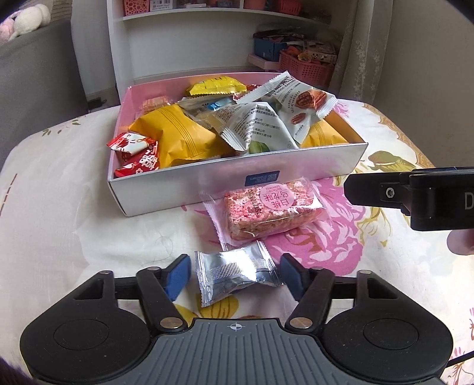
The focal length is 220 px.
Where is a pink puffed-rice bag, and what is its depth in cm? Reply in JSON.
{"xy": [249, 214], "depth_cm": 16.2}
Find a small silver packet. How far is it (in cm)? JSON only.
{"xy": [224, 272], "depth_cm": 13.6}
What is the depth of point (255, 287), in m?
0.155
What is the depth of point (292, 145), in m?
0.191
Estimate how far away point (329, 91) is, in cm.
79.9
